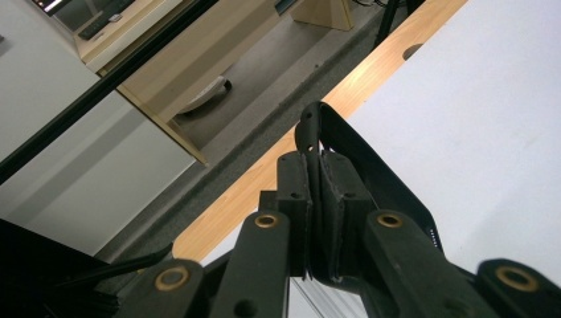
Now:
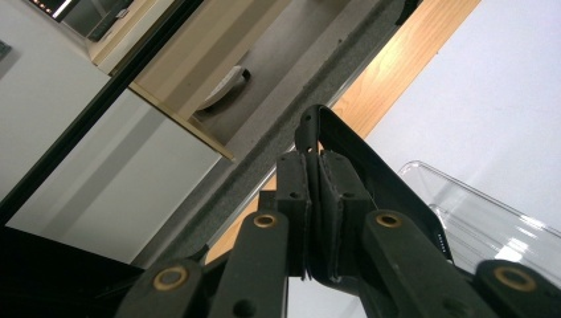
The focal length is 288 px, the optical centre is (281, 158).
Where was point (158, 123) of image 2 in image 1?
[137, 124]
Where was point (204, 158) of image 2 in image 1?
[178, 160]
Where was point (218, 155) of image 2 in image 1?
[193, 159]
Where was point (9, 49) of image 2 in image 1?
[2, 40]
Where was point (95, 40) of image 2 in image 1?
[86, 38]
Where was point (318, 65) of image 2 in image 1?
[294, 85]
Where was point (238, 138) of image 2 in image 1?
[214, 145]
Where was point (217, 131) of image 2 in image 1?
[194, 136]
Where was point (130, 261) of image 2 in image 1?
[93, 254]
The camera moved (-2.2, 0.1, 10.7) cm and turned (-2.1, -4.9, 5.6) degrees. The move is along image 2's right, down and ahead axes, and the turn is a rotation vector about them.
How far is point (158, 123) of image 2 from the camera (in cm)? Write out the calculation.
In image 1: (137, 124)
Lens distortion: small
Corrected for the turn = (137, 124) rotated by (2.1, 4.9, -5.6) degrees = (163, 127)
Disparity in x = 163 − 158 = 5 px, too small to triangulate
Depth ≈ 120.2 cm
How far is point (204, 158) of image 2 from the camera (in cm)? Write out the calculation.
In image 1: (178, 160)
Lens distortion: small
Corrected for the turn = (178, 160) rotated by (2.1, 4.9, -5.6) degrees = (205, 158)
Disparity in x = 205 − 204 = 1 px, too small to triangulate
Depth ≈ 139.9 cm
